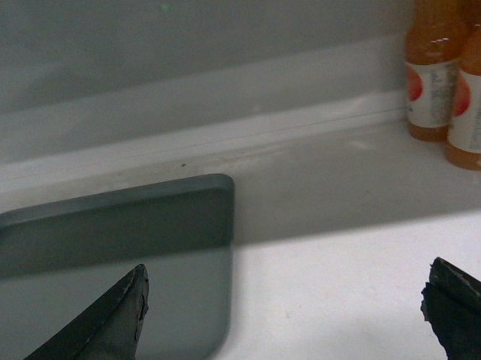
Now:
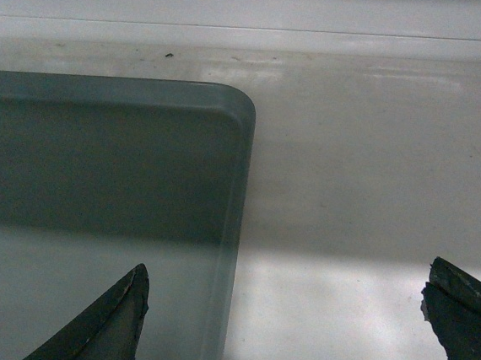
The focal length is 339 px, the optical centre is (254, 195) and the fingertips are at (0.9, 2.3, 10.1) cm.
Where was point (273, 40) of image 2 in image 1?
[241, 143]
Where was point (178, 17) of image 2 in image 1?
[185, 143]
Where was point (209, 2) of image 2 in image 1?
[202, 131]
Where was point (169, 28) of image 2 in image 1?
[181, 150]
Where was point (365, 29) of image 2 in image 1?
[299, 123]
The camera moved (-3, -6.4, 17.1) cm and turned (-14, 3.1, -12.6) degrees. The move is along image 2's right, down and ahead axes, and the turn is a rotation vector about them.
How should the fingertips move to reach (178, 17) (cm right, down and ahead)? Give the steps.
Match in image 1: (185, 143)
Lens distortion: small, but the shift is too small to rely on once the turn is undone
Depth by eye ≈ 28.7 cm
Right of the camera = (x − centre x) × depth / focal length = (178 − 254) × 28.7 / 339 = -6.4 cm
Down from the camera = (y − centre y) × depth / focal length = (17 − 195) × 28.7 / 339 = -15.1 cm
Offset = (right, down, depth) − fingertips = (-6.4, -15.1, 28.7) − (0.9, 2.3, 10.1) = (-7.3, -17.4, 18.6) cm
Would the fingertips close on that exact spot? no
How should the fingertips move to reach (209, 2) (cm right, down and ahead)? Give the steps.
Match in image 1: (202, 131)
Lens distortion: small, but the shift is too small to rely on once the turn is undone
Depth by eye ≈ 27.6 cm
Right of the camera = (x − centre x) × depth / focal length = (209 − 254) × 27.6 / 339 = -3.7 cm
Down from the camera = (y − centre y) × depth / focal length = (2 − 195) × 27.6 / 339 = -15.7 cm
Offset = (right, down, depth) − fingertips = (-3.7, -15.7, 27.6) − (0.9, 2.3, 10.1) = (-4.6, -18.0, 17.5) cm
Would the fingertips close on that exact spot? no
